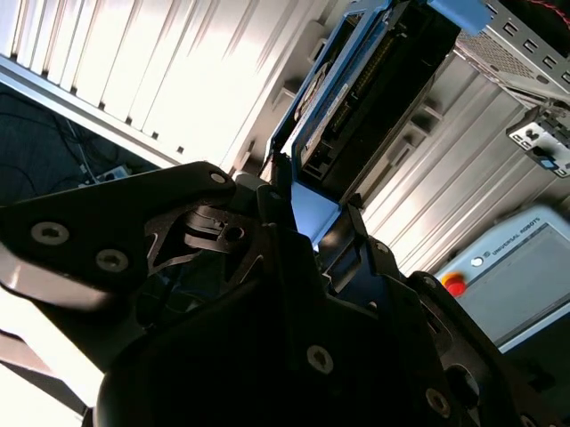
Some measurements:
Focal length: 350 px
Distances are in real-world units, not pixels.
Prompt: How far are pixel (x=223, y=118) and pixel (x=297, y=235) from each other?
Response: around 16.3 inches

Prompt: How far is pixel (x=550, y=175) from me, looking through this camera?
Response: around 19.8 inches

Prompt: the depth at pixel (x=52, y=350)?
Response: around 2.5 inches

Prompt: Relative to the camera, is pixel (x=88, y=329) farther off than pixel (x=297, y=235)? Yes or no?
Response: no

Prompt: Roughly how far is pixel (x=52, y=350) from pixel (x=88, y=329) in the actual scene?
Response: around 0.3 inches

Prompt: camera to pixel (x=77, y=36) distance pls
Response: around 17.2 inches

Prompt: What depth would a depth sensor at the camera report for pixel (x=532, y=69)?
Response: around 11.5 inches

